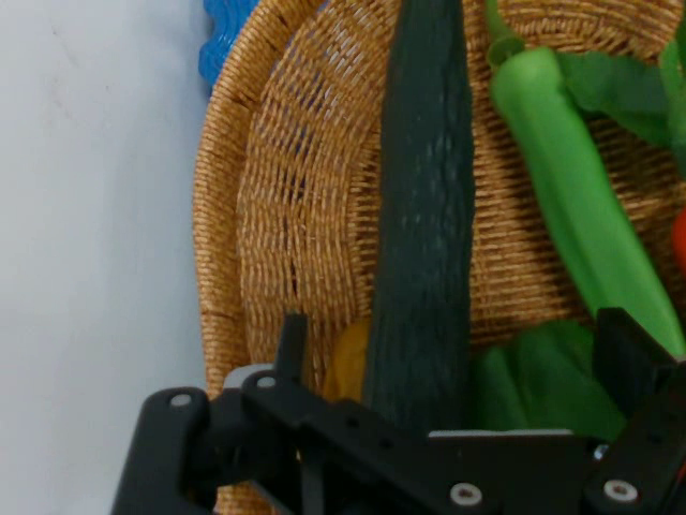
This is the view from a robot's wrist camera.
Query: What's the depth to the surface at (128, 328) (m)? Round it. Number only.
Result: 0.41
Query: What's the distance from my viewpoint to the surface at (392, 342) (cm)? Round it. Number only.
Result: 22
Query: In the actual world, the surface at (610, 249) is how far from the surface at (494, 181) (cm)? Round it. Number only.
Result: 7
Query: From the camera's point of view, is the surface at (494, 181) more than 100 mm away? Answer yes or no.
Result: Yes
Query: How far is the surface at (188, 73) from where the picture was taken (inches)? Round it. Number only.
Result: 19
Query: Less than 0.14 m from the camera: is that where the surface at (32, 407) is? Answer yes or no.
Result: No
